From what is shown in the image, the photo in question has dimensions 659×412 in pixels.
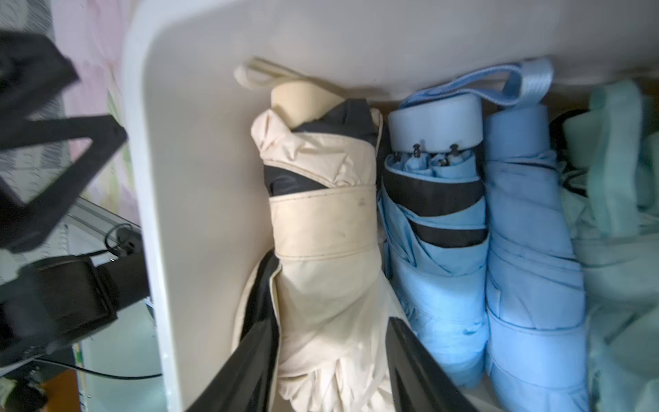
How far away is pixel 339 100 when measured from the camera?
12.1 centimetres

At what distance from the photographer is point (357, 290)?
0.113 metres

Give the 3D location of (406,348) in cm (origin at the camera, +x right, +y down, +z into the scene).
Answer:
(2.6, 4.5, 7.5)

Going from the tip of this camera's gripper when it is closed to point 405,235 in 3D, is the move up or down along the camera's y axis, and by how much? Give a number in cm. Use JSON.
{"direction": "up", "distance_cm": 3.2}

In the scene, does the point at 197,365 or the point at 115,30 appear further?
the point at 115,30

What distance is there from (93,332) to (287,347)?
11.52 inches

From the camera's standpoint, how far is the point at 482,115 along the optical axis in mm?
123

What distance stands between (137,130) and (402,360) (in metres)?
0.124

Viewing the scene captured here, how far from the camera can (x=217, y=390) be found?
0.061 m

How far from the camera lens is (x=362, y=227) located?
11.5 cm

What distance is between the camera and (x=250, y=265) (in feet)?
0.453

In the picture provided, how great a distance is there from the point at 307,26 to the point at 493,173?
110 millimetres

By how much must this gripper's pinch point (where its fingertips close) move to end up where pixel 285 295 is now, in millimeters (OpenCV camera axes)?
(-20, -9, 15)

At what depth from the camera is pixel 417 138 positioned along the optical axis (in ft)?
0.413

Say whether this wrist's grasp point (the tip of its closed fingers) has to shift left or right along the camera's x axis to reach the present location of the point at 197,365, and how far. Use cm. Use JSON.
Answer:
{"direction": "left", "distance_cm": 6.2}

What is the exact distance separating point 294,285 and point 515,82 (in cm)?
12.8

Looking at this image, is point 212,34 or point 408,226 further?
point 408,226

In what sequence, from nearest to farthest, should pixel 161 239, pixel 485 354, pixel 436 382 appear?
pixel 436 382 < pixel 161 239 < pixel 485 354

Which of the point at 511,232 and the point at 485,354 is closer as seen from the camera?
the point at 511,232

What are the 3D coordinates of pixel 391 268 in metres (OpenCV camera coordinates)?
(0.046, 0.044, 0.163)

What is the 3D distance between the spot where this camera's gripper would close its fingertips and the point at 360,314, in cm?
2.5

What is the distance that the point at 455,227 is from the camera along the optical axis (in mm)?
117

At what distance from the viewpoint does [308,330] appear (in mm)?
108

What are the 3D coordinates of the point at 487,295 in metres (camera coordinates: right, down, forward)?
(0.090, 0.048, 0.128)

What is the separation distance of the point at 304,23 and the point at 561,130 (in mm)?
134

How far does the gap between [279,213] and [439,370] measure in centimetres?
8.2

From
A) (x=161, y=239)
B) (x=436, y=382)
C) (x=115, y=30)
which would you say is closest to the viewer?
(x=436, y=382)
